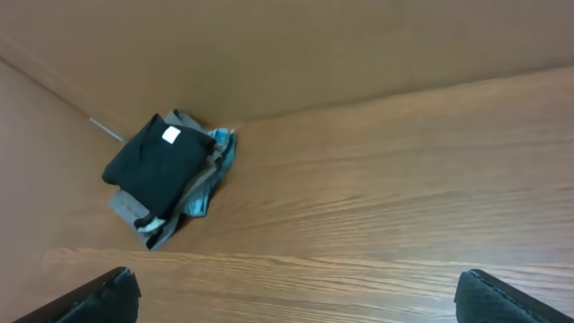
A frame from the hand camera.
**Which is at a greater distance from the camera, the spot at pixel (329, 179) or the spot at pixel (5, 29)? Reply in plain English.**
That would be the spot at pixel (5, 29).

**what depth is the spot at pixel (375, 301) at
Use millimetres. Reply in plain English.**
493 millimeters from the camera.

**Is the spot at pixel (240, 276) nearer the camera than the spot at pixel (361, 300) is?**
No

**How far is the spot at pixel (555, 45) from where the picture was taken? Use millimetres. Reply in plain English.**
Looks like 589 millimeters.

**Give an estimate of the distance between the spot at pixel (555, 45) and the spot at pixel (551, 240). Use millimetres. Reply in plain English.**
Approximately 367 millimeters.

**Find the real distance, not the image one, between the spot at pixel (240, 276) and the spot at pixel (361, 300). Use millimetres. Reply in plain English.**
Looks like 228 millimeters.

